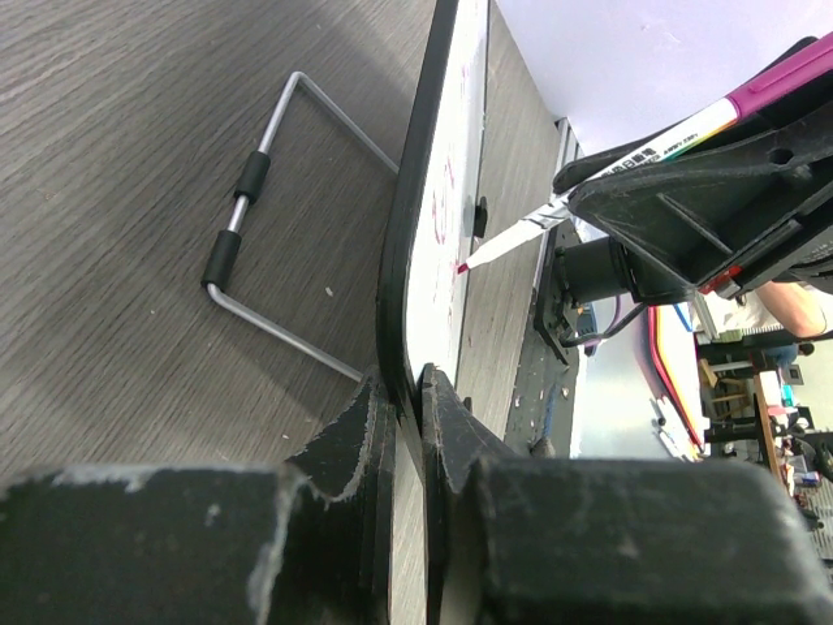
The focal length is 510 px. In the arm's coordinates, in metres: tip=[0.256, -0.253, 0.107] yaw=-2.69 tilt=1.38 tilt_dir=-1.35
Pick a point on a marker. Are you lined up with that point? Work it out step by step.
Marker: at (811, 61)
Spot straight below the gripper: (223, 420)
Error right in the picture ≈ 0.095 m
Error up in the picture ≈ 0.123 m
Picture right, in the arm's axes = (cos(yaw), sin(yaw)) = (cos(-2.69), sin(-2.69)) = (-0.900, -0.436)
Picture up, in the arm's axes = (-sin(yaw), cos(yaw)) = (0.436, -0.900)
Move = error right × picture right + error up × picture up = 0.095 × (-0.900, -0.436) + 0.123 × (0.436, -0.900) = (-0.032, -0.152) m
Target = tip + move = (0.256, -0.253) + (-0.032, -0.152) = (0.224, -0.405) m
Length of the move = √((-0.032)² + (-0.152)²) = 0.155 m
Lined up (within 0.02 m)? 0.155 ≥ 0.02, so no
